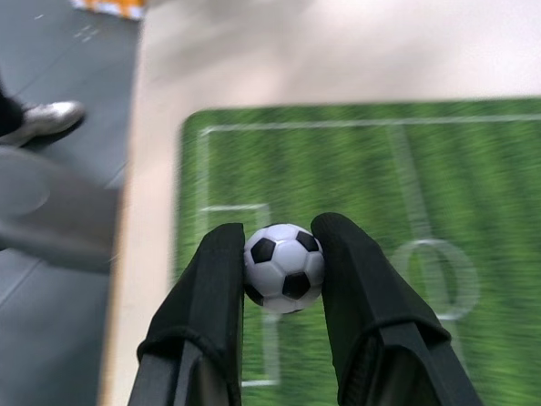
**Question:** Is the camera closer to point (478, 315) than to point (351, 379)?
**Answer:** No

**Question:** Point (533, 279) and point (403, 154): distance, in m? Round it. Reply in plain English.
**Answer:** The actual distance between point (533, 279) and point (403, 154) is close to 0.08 m.

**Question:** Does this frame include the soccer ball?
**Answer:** Yes

